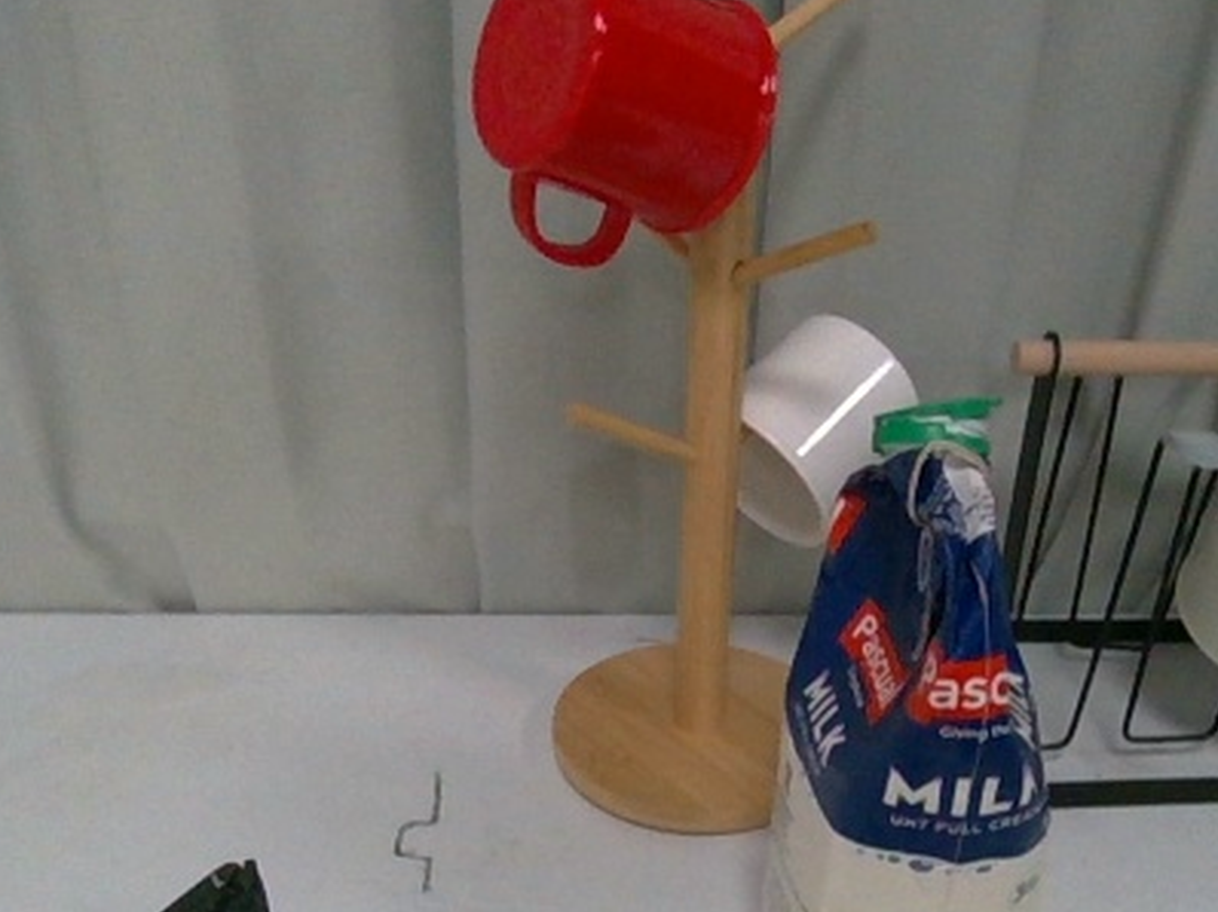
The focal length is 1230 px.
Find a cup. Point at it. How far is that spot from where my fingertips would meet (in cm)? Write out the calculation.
Where the fingertips would meet: at (743, 875), depth ≈ 10.2 cm
Cup: at (625, 87), depth ≈ 34.4 cm
Forward = object depth − fingertip depth = 34.4 − 10.2 = 24.2 cm
Right of the fingertips ≈ -1.2 cm
Down from the fingertips ≈ -17.1 cm
Distance = √(forward² + right² + down²) = √(24.2² + (-1.2)² + (-17.1)²) = 29.7 cm
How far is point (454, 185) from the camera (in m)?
0.497
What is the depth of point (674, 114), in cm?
35.6
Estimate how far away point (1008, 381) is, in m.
0.553
